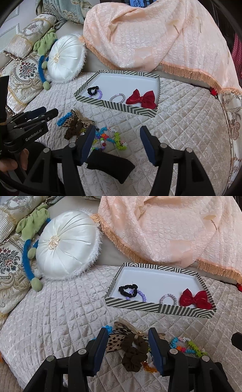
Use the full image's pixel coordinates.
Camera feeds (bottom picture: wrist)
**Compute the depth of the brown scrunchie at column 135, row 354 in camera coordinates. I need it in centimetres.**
About 18.2 cm.

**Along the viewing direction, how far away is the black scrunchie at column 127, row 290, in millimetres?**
Somewhere near 370 mm.

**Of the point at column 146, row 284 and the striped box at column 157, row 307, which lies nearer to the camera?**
The striped box at column 157, row 307 is closer.

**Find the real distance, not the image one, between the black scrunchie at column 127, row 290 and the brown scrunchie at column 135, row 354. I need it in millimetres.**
They're about 225 mm apart.

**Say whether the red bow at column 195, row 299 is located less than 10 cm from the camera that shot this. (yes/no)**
No

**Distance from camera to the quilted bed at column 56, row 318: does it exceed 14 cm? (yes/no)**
Yes

